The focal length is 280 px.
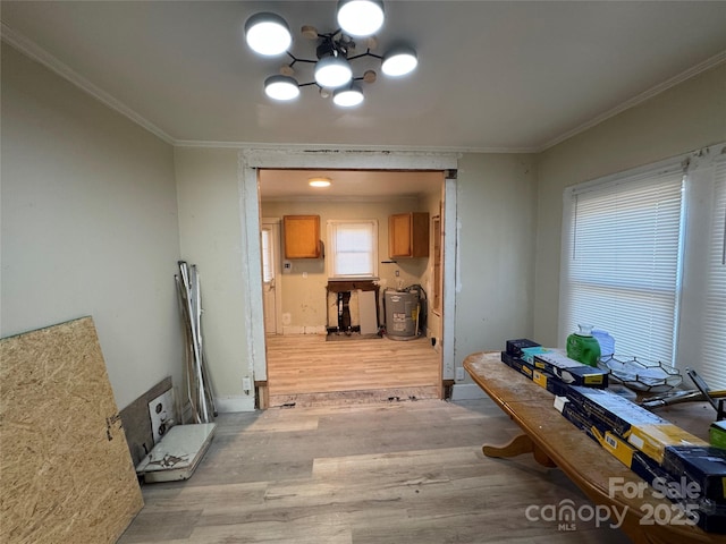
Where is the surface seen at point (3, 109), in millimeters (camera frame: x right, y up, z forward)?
(-1467, 665, 1146)

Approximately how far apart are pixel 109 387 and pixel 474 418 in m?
2.59

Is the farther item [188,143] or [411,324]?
[411,324]

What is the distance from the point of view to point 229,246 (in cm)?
245

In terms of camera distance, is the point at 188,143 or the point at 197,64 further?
the point at 188,143

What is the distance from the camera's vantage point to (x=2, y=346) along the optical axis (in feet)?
3.56

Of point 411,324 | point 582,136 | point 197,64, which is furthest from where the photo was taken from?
point 411,324

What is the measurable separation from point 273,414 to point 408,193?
12.2ft

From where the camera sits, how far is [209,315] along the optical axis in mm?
2477

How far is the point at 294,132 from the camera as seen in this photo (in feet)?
7.04

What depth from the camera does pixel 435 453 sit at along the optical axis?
1999 millimetres

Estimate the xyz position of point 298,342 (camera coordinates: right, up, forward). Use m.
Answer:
(-1.05, -1.16, 4.60)

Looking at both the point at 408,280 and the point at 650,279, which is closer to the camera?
the point at 650,279

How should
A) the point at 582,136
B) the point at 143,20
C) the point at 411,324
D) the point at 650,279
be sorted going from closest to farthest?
the point at 143,20, the point at 650,279, the point at 582,136, the point at 411,324

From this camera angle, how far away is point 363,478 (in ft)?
5.85

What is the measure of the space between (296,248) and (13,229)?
368cm

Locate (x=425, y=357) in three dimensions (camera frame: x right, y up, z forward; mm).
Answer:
(871, -1185, 3881)

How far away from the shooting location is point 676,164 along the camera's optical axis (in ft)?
5.04

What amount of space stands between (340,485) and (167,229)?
2.24 m

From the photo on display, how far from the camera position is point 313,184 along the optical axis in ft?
12.2

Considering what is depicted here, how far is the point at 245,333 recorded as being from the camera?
2520 mm

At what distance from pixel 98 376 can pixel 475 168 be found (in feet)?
10.0

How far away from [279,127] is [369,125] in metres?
0.66
